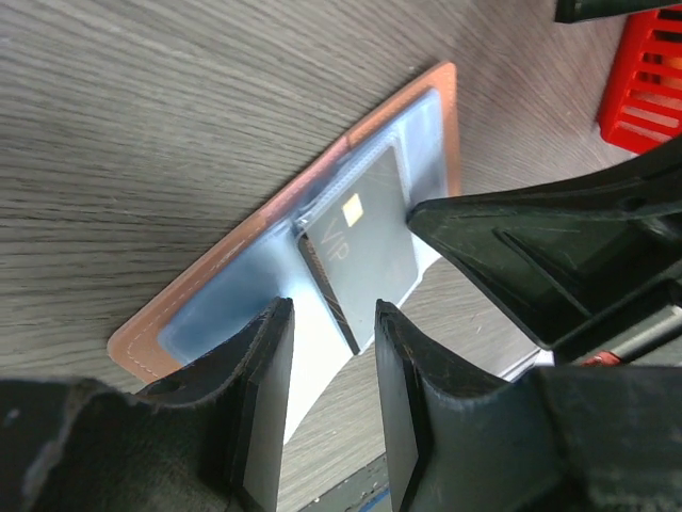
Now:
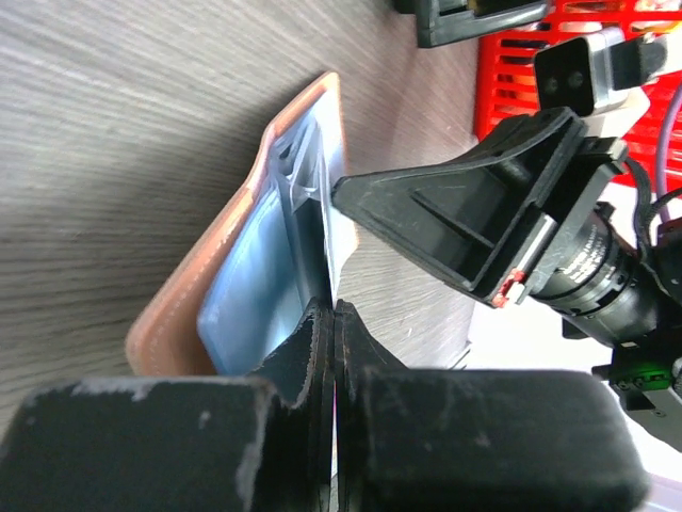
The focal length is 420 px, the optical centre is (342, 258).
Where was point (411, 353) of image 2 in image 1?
[477, 350]
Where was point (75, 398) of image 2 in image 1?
on the gripper
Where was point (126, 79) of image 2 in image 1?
[209, 50]
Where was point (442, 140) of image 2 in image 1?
[558, 127]
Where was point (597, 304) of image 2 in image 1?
out of view
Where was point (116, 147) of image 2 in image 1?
[191, 126]
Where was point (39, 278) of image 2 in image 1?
[100, 260]
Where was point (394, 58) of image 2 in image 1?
[521, 30]
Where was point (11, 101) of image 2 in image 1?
[83, 74]
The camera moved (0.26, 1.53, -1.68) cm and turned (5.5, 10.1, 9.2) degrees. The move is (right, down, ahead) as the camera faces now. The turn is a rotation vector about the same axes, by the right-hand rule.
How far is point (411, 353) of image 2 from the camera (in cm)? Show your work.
Match in image 1: (477, 350)
Lens distortion: small
Corrected for the turn = (477, 350) rotated by (-5.5, -10.1, -9.2) degrees = (417, 372)
Disparity in y = 372 − 353 = 19 px
Pixels from centre = 372 − 258 = 114 px
Depth = (focal length × move down − pixels from centre × move ahead) ÷ disparity = (420 × 1.53 − 114 × (-1.68)) ÷ 19 = (642.6 − (-191.52)) ÷ 19 = 834.12 ÷ 19 = 43.9 cm
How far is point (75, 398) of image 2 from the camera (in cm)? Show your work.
Match in image 1: it moves with the camera, so can't triangulate
Depth by eye ≈ 3.3 cm
